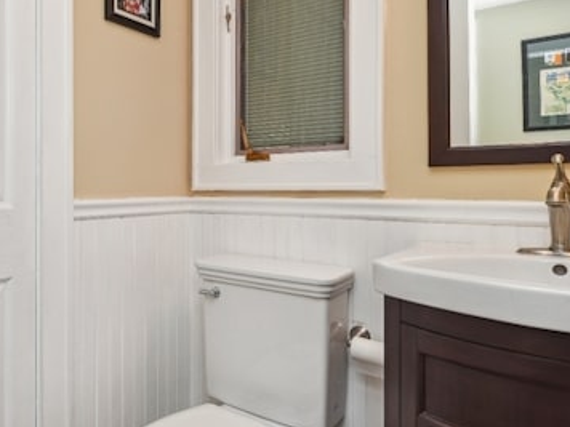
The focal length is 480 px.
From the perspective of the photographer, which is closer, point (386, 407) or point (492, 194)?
point (386, 407)

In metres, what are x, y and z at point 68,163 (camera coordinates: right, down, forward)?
(-0.60, -0.14, 1.23)

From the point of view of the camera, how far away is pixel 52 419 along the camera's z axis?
1223 mm

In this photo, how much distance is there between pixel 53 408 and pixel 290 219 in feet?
2.87

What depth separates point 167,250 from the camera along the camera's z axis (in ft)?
5.32

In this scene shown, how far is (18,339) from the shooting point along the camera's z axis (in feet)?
3.74

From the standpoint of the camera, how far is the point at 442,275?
0.93 meters

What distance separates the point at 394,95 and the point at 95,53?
87cm

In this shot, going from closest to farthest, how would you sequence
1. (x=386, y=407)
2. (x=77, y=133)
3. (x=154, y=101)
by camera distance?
(x=386, y=407), (x=77, y=133), (x=154, y=101)

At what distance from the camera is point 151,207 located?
5.06ft

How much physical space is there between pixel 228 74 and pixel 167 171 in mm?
421

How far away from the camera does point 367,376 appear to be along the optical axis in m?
1.44

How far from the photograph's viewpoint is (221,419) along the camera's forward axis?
4.28 feet

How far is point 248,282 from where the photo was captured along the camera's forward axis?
141cm

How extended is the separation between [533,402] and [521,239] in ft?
1.63

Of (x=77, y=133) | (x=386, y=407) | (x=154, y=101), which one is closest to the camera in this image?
(x=386, y=407)

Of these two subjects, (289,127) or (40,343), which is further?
(289,127)

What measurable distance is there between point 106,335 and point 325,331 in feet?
2.11

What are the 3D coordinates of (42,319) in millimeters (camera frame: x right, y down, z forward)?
(-643, 281, 1193)

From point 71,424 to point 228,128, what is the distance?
1071mm

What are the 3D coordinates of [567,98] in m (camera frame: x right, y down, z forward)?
(0.64, -0.27, 1.24)

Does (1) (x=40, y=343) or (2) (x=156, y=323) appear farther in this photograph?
(2) (x=156, y=323)

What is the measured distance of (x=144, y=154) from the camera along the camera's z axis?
1.53 metres
